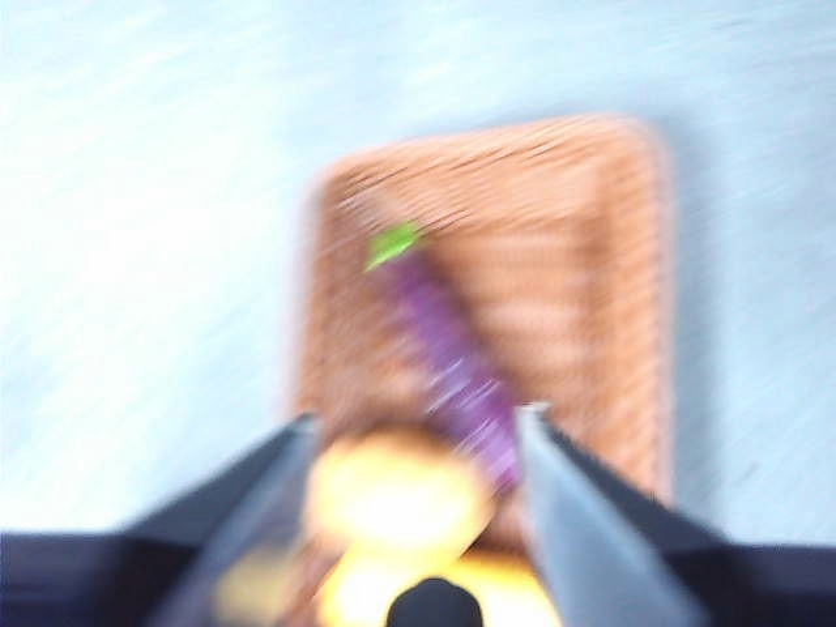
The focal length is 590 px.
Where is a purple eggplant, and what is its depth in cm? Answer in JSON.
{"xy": [472, 401], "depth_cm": 28.9}
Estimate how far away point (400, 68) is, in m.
0.41
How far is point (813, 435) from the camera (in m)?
0.27
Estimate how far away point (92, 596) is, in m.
0.05
